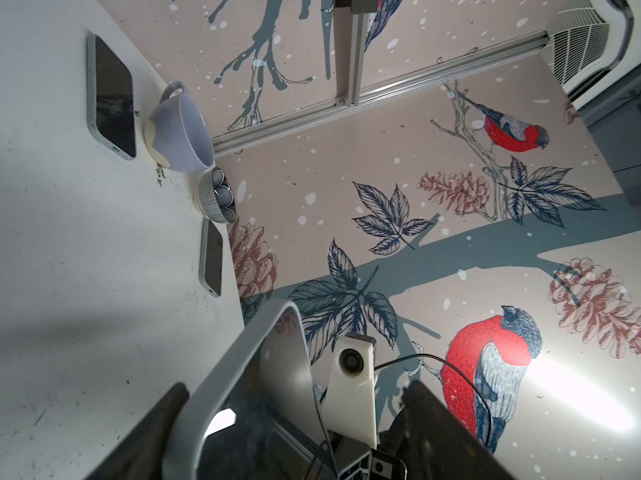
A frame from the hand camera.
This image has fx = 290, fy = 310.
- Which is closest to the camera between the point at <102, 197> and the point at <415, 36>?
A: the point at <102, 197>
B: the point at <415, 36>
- A
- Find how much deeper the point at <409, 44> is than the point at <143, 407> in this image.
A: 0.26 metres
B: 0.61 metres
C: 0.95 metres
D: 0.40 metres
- D
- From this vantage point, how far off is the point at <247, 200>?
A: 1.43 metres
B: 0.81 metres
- B
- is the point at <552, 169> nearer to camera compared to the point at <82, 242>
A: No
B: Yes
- A
